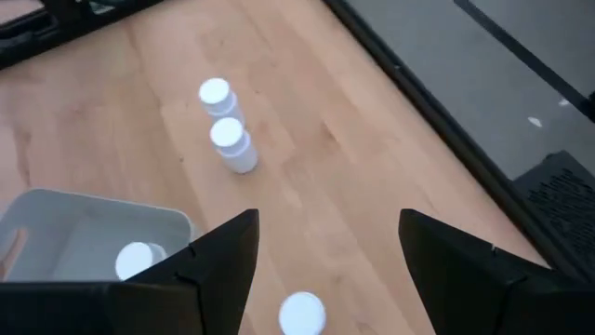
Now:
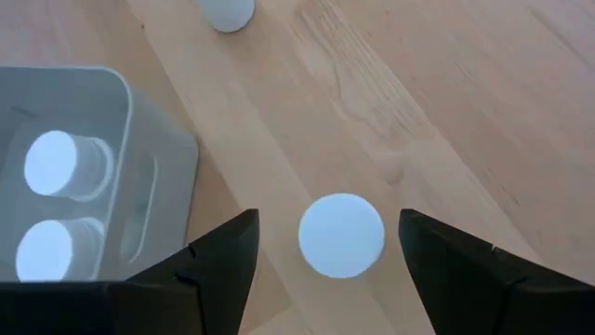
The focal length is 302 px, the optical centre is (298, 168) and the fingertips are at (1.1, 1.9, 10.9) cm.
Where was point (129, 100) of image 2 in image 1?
[191, 231]
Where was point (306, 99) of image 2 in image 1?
[286, 222]
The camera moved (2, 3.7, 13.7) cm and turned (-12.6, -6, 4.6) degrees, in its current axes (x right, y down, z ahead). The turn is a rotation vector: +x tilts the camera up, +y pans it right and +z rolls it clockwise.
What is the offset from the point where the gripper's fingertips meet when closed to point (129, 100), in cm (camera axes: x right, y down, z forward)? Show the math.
Match in image 1: (191, 231)
Lens distortion: small
Corrected for the turn = (191, 231) rotated by (12.6, 6, -4.6) degrees = (230, 170)
Shift in x = 230 - 129 = 101 px
Pixels from centre = 230 - 298 = -68 px
Depth = (focal length * move right - pixels from centre * move ahead) / shift = (302 * 2 - (-68) * 13.7) / 101 = (604 - (-931.6)) / 101 = 1535.6 / 101 = 15.2 cm
Right of the camera = (x - centre x) * depth / focal length = (129 - 298) * 15.2 / 302 = -8.5 cm
Down from the camera = (y - centre y) * depth / focal length = (100 - 168) * 15.2 / 302 = -3.4 cm
From the fingertips = (right, down, depth) - fingertips = (-8.5, -3.4, 15.2) - (1.1, 1.9, 10.9) = (-9.6, -5.3, 4.3) cm
If I closed now, would that point be between the fingertips? no
